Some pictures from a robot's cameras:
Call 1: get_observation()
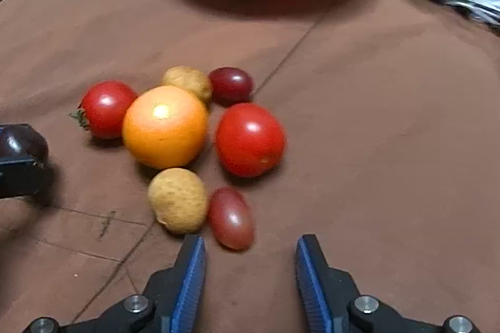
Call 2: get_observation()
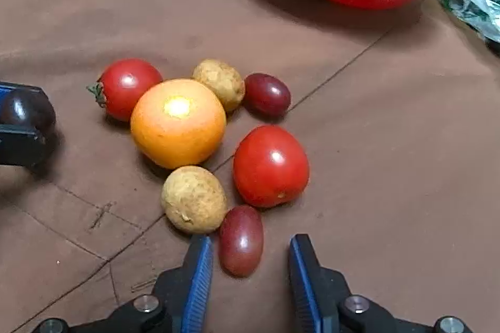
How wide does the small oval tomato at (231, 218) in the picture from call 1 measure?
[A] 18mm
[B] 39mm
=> A
